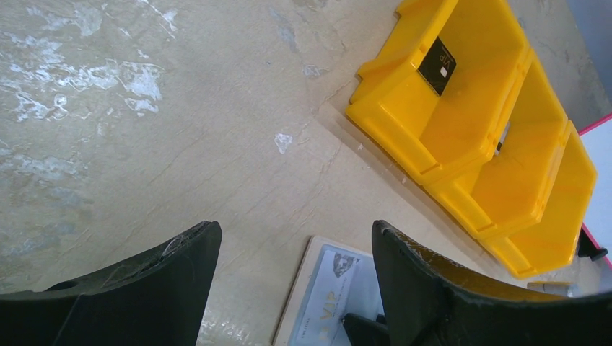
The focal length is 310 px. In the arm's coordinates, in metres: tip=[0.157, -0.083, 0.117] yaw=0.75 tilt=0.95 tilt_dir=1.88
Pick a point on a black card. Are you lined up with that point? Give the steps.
Black card: at (436, 68)
Going straight down, the gripper lands at: (228, 207)
Gap right in the image ≈ 0.237 m
Gap up in the image ≈ 0.147 m
Image right, in the arm's axes = (cos(yaw), sin(yaw)) = (cos(0.75), sin(0.75)) = (0.732, 0.682)
Image up, in the arm's axes = (-sin(yaw), cos(yaw)) = (-0.682, 0.732)
Move = gap right · image right + gap up · image up = 0.237 · (0.732, 0.682) + 0.147 · (-0.682, 0.732) = (0.073, 0.269) m
Goal = tip + move = (0.157, -0.083) + (0.073, 0.269) = (0.230, 0.186) m
Length of the move = √(0.073² + 0.269²) = 0.279 m
Lined up (within 0.02 m)? 0.279 ≥ 0.02, so no
